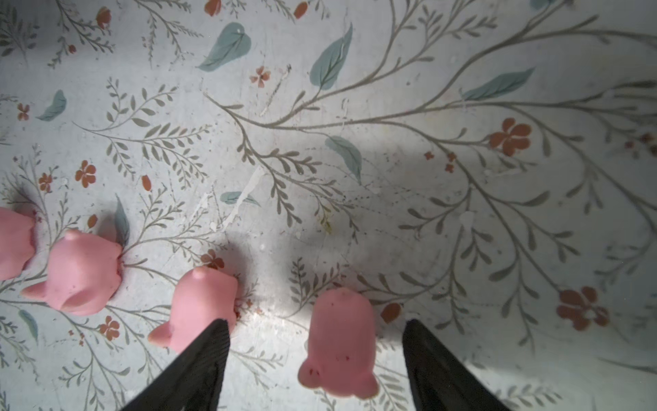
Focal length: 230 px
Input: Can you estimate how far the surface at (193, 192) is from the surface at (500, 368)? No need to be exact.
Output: Somewhere around 178 millimetres.
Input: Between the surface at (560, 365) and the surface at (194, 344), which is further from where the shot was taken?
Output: That would be the surface at (560, 365).
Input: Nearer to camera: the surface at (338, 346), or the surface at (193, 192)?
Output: Going with the surface at (338, 346).
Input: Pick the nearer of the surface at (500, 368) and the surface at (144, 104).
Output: The surface at (500, 368).
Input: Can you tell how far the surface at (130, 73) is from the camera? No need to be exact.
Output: I'd estimate 142 millimetres.
